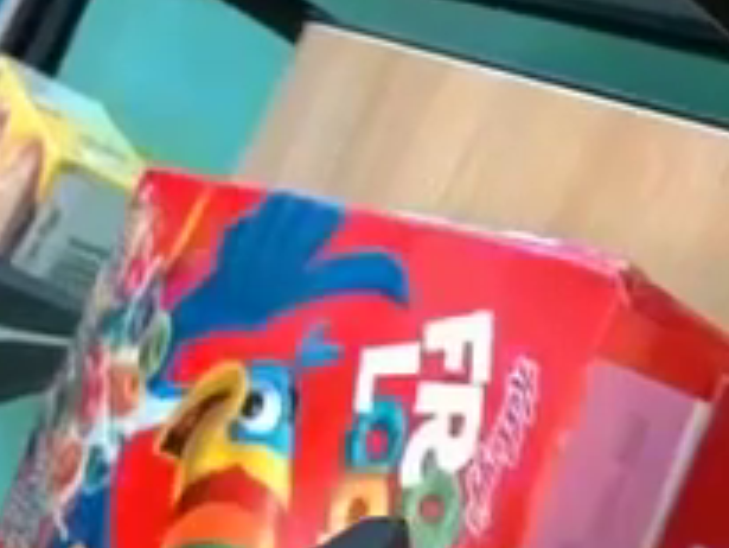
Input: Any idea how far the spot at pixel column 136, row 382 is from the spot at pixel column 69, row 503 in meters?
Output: 0.022 meters.
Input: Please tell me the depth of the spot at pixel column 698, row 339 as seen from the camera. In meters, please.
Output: 0.122 meters.
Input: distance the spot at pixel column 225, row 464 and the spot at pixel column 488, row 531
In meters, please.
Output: 0.053 meters.
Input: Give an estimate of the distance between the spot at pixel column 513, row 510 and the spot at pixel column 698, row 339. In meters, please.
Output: 0.028 meters.
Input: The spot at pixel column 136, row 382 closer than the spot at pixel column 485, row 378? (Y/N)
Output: N.
